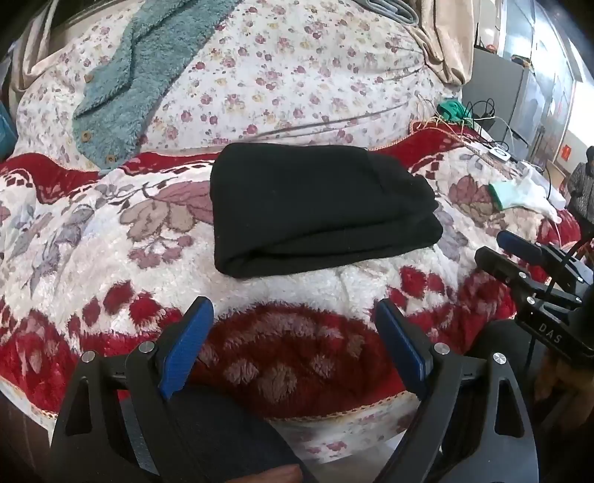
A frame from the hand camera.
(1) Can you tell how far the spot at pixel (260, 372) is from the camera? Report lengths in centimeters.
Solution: The depth is 13.9 centimeters.
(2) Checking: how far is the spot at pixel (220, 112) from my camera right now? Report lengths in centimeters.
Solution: Approximately 43.9 centimeters.
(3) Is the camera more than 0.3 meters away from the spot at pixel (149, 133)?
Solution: Yes
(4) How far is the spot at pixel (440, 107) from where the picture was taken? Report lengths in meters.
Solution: Depth: 0.572 meters.
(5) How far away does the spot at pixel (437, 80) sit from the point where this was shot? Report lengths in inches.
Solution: About 21.5 inches from the camera.
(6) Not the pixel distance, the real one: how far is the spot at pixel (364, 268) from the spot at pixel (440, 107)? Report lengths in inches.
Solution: 29.7 inches
